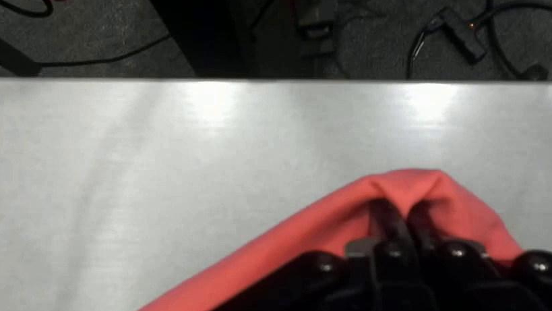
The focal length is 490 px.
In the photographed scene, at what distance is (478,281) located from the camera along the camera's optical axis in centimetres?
10.7

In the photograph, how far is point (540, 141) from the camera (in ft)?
0.943

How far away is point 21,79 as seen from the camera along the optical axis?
0.315m

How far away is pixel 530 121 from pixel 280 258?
20.4 centimetres

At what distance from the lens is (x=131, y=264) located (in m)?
0.289

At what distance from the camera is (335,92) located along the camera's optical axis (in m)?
0.302

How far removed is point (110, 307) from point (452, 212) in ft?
0.691

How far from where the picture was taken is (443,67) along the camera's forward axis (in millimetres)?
1177

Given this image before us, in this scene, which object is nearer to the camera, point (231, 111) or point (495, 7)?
point (231, 111)

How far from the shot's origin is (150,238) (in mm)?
291

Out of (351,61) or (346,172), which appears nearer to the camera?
(346,172)

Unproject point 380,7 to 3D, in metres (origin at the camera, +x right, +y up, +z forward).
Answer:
(0.257, 0.363, 1.212)

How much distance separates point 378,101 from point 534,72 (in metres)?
0.968

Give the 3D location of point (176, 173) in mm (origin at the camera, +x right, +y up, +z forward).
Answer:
(-59, -11, 298)

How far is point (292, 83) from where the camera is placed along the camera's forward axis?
305mm

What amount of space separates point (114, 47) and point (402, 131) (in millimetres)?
1030

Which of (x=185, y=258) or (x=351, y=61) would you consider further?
(x=351, y=61)

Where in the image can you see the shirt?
(226,283)
